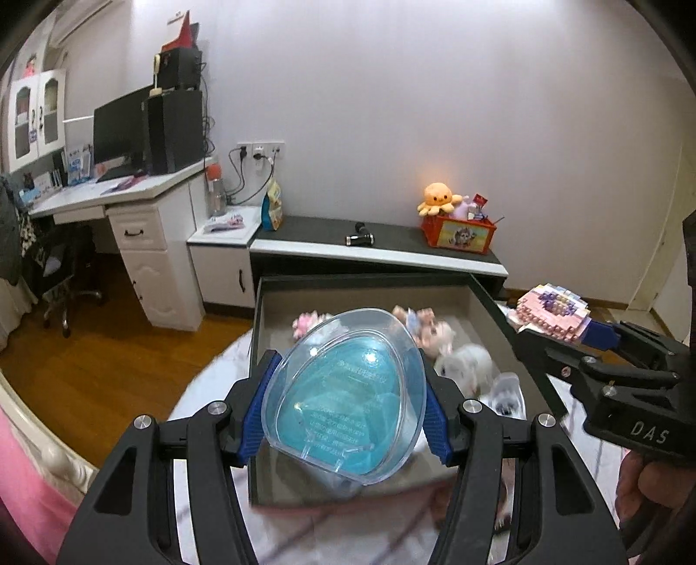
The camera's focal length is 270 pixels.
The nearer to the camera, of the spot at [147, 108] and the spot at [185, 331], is the spot at [147, 108].
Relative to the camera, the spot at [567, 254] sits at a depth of 138.3 centimeters.
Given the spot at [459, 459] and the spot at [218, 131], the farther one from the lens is the spot at [218, 131].
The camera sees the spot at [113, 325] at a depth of 109.1 centimeters.
